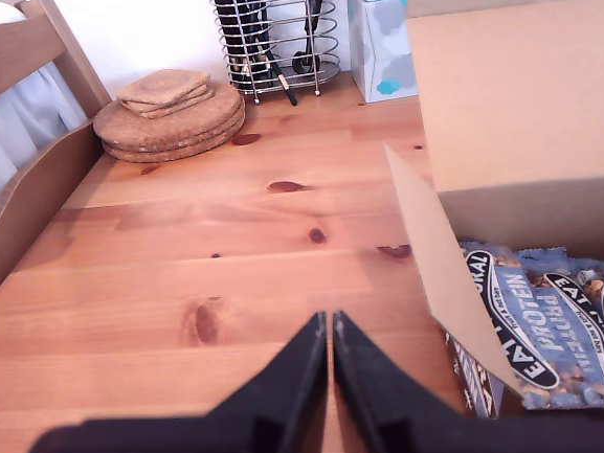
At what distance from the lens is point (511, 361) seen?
221mm

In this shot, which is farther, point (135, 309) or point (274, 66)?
point (274, 66)

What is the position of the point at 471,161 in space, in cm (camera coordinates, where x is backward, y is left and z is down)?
(-27.6, -10.0, -3.8)

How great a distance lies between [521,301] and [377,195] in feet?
0.64

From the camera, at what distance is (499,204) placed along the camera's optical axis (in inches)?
11.14

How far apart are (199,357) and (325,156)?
10.39 inches

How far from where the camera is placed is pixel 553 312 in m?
0.24

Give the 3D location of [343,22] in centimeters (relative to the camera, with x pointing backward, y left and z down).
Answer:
(-67.3, -6.0, -29.0)

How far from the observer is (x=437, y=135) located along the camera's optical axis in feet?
0.95

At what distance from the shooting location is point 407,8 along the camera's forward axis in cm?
32.9

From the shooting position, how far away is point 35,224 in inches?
18.54

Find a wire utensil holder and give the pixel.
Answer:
(270, 29)

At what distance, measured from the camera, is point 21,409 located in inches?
11.66

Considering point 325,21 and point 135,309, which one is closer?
point 135,309

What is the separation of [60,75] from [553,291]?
2.069 feet

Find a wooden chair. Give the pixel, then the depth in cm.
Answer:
[47,170], 50.3 cm

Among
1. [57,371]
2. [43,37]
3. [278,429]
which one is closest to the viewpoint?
[278,429]

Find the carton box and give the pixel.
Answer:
(516, 123)

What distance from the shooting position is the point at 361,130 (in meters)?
0.54

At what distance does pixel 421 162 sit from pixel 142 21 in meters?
0.48
